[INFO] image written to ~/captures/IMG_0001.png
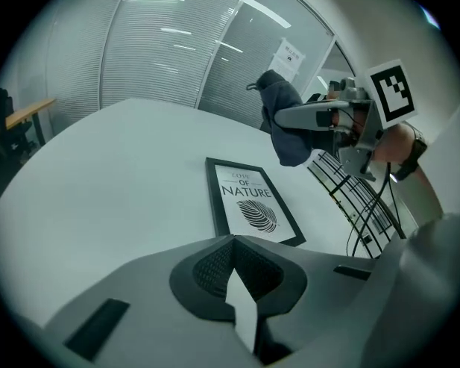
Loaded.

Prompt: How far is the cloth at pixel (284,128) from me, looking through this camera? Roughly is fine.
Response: 137 millimeters

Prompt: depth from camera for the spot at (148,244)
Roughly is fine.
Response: 90 millimeters

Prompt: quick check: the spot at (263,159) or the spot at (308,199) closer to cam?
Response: the spot at (308,199)

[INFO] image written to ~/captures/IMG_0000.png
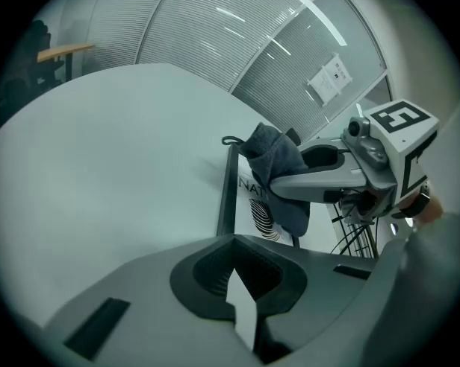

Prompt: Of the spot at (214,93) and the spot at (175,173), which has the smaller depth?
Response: the spot at (175,173)

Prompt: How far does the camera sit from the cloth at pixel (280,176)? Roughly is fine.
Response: 118 millimeters

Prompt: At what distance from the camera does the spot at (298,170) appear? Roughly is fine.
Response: 112 millimeters

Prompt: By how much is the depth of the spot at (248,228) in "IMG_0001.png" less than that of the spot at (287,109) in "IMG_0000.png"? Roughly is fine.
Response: 839 millimeters

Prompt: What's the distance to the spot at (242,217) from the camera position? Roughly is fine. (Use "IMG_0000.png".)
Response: 136 millimeters

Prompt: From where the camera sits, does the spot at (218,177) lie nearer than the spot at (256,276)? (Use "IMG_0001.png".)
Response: nope

